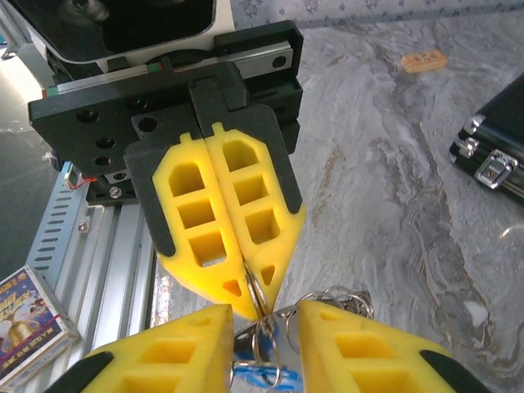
After a 0.19 meters push forward along its pointing axis, is the end effector still shy of the black case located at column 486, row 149? Return a boolean.
True
How far laterally do the gripper fingers have to travel to be aligned with the black case, in m? Reply in plain English.
Close to 0.232 meters right.
